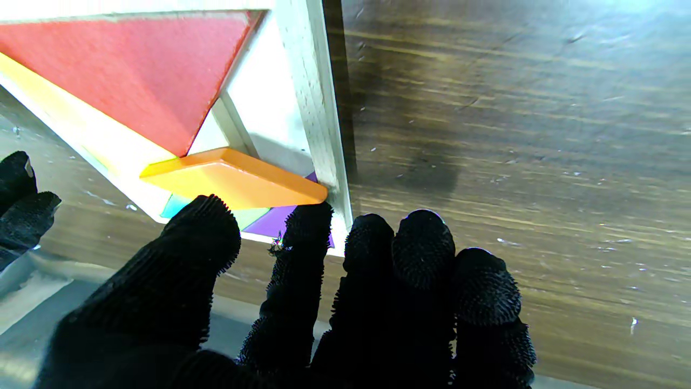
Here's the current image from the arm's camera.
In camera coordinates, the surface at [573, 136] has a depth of 10 cm.
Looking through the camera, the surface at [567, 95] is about 9 cm away.
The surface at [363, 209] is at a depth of 16 cm.
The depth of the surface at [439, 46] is 8 cm.
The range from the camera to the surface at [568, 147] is 10 cm.
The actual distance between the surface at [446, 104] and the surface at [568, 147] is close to 4 cm.
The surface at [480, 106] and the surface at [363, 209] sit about 8 cm from each other.
